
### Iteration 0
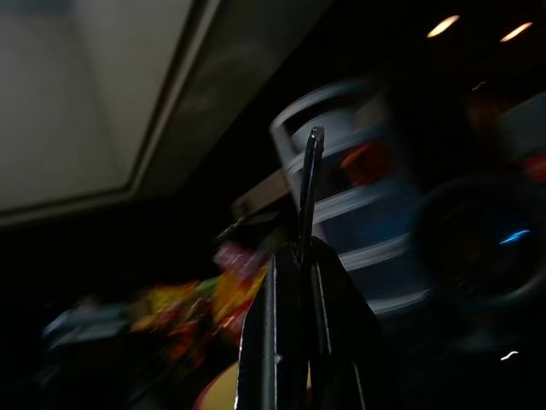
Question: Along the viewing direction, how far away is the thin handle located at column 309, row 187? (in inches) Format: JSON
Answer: {"estimate_in": 3.8}

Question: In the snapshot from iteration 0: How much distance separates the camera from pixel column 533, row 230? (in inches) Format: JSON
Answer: {"estimate_in": 14.1}


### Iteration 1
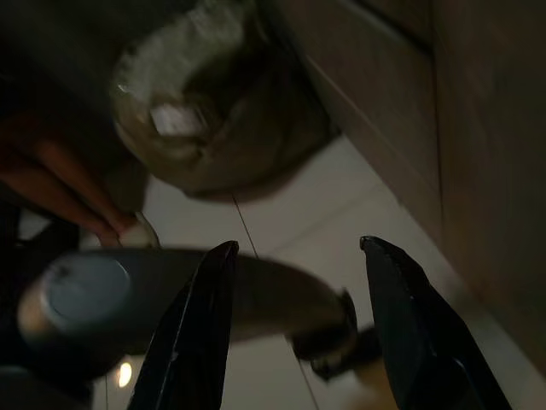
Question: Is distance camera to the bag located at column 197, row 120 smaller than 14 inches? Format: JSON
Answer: {"estimate": false}

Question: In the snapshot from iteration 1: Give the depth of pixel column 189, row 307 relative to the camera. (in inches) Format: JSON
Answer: {"estimate_in": 3.0}

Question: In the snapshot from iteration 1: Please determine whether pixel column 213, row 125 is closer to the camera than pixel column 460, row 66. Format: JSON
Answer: {"estimate": false}


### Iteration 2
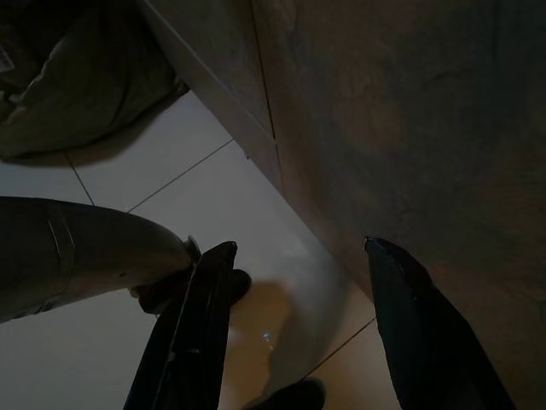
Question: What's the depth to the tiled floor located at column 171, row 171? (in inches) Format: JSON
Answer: {"estimate_in": 34.6}

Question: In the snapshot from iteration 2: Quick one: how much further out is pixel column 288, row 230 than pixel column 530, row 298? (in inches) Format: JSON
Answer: {"estimate_in": 21.5}

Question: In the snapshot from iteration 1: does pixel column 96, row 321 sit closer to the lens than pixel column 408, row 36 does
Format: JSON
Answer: {"estimate": true}

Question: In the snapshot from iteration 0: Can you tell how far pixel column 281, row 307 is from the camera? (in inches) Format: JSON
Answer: {"estimate_in": 2.9}

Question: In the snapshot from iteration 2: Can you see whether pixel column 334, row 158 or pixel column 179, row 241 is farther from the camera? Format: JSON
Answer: {"estimate": "pixel column 179, row 241"}

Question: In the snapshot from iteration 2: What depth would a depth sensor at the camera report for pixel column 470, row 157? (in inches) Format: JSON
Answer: {"estimate_in": 7.9}

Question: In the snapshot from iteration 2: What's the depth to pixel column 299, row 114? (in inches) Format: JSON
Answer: {"estimate_in": 15.1}

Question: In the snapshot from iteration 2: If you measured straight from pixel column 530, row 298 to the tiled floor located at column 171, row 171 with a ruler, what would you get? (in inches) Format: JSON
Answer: {"estimate_in": 30.9}

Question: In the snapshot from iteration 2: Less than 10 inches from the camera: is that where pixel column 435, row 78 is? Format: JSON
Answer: {"estimate": true}

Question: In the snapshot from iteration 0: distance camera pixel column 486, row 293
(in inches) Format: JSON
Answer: {"estimate_in": 14.8}

